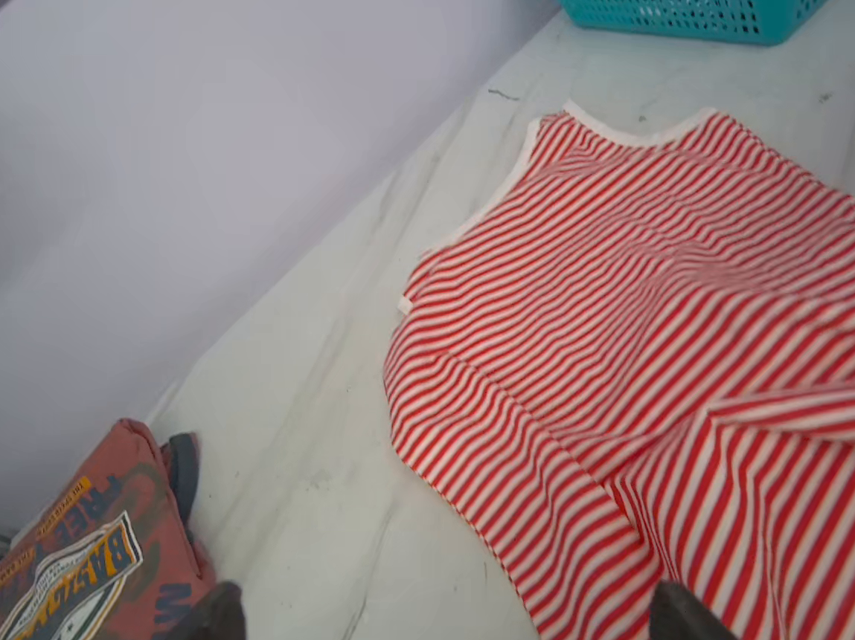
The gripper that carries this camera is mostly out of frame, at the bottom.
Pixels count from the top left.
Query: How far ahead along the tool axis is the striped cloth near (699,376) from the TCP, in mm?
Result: 214 millimeters
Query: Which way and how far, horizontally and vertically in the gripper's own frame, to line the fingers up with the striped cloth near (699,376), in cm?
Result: right: 16.4 centimeters and down: 8.4 centimeters
